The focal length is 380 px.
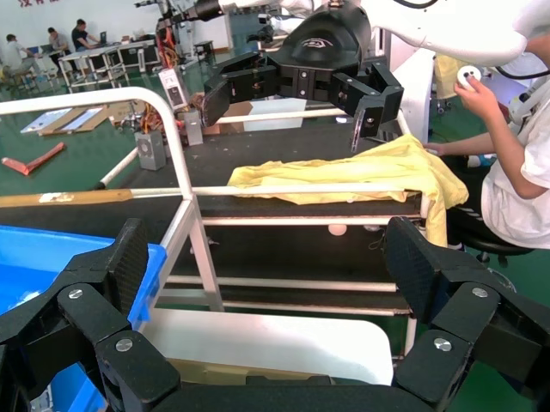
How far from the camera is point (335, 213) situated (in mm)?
1168

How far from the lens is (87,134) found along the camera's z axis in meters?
4.597

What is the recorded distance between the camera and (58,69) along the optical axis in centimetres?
587.2

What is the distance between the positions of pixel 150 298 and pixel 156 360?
46.2 centimetres

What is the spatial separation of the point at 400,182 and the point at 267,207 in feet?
1.331

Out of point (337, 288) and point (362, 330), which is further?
point (337, 288)

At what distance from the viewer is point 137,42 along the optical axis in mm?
5784

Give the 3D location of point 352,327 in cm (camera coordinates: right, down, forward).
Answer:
(16.3, 25.8, 80.5)

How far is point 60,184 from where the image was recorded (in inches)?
136.09

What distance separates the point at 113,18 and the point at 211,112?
6638 millimetres

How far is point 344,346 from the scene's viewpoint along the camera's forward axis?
0.765 meters

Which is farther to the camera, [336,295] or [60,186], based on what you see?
[60,186]

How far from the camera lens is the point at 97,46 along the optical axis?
585.7cm

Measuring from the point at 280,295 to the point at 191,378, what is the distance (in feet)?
2.556

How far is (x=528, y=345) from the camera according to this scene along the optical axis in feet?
0.328

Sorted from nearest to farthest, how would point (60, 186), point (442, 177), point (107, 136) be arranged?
point (442, 177), point (60, 186), point (107, 136)

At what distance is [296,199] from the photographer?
47.20 inches

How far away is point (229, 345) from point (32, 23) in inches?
268.97

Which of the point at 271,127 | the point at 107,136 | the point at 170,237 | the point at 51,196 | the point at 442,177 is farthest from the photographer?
the point at 107,136

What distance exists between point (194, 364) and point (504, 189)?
1.227m

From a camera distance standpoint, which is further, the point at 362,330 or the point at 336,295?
the point at 336,295

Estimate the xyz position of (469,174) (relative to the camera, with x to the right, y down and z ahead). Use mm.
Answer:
(827, -134, 1668)

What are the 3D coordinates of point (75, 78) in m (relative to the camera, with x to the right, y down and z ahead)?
(-3.282, -2.100, 5.876)
